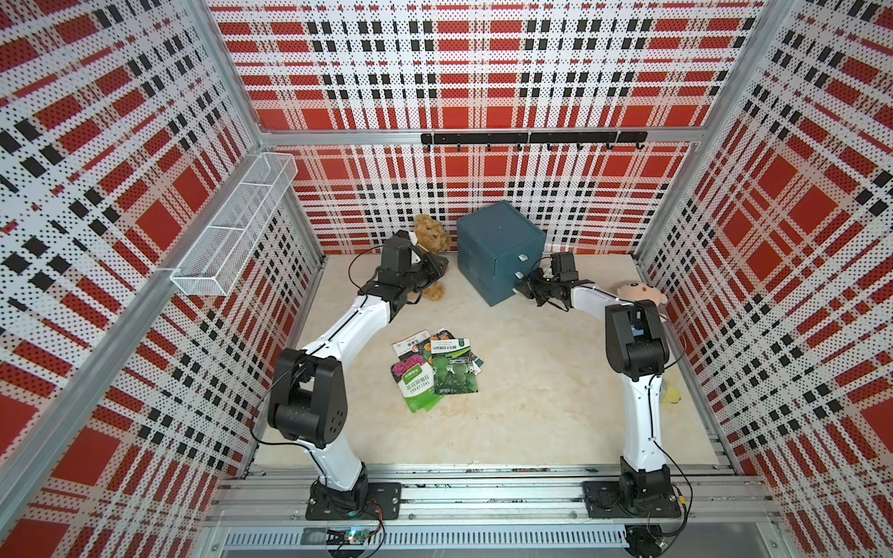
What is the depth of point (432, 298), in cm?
109.2
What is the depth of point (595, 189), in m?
1.084
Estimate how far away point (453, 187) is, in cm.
107.9
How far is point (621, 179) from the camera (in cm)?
104.9
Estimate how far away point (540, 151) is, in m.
0.982
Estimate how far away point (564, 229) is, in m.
1.225
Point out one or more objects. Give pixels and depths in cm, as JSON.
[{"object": "black hook rail", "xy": [639, 138], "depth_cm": 90.9}]
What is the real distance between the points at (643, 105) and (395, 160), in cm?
68.1
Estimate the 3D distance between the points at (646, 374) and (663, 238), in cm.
70.7
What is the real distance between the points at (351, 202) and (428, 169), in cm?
28.8
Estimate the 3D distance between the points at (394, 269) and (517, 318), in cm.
50.1
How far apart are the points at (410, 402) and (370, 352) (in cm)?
20.1
